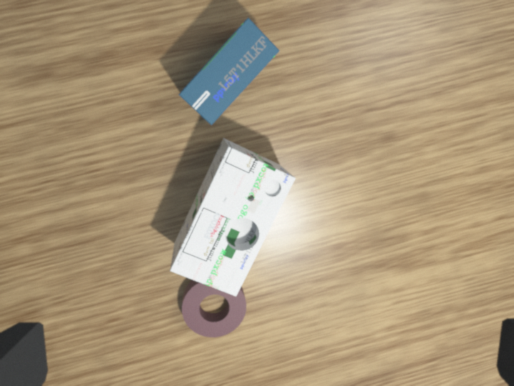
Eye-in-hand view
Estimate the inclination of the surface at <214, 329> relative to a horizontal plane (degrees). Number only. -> 0
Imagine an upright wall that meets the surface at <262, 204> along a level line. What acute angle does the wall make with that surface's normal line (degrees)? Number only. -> 0
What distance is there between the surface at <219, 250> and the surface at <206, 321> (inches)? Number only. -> 4
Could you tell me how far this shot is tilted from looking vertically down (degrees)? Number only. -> 15
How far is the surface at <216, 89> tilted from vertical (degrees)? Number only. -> 90
